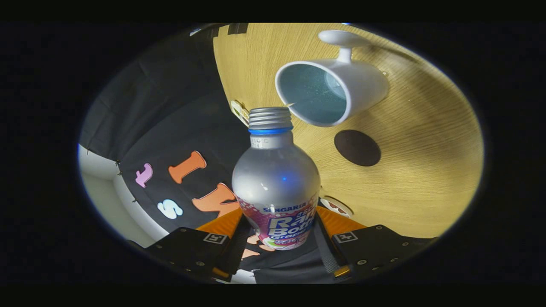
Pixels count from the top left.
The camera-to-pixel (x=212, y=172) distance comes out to 24 inches.
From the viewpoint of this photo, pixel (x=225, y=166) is 25 inches away.
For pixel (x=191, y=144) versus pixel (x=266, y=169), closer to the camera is pixel (x=266, y=169).
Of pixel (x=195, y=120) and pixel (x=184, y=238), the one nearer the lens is pixel (x=184, y=238).
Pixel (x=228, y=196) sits 25 inches from the camera.
